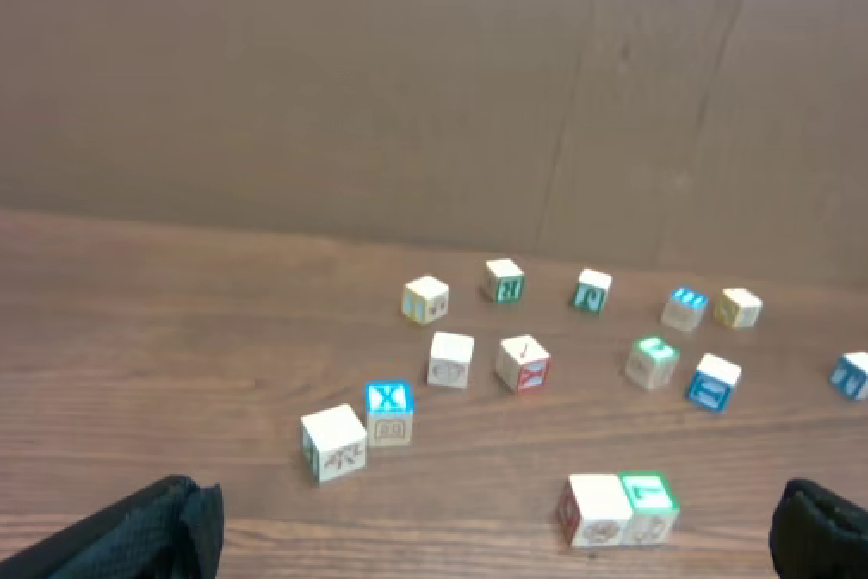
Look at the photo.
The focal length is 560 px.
Does the pale cube located at (450, 350) sit sideways between the green-topped cube located at (644, 485) and the image's left edge?
A: yes
B: no
A: yes
Looking from the camera, where would a wedge on the green-topped cube located at (644, 485) stop it from drifting sideways into the pale cube located at (450, 350), left or right?
A: right
B: left
B: left
Suppose the wrist-camera picture is spun 180 degrees. Of the green-topped cube located at (644, 485) or the pale cube located at (450, 350), which ends up closer to the image's bottom?
A: the pale cube
B: the green-topped cube
A: the pale cube
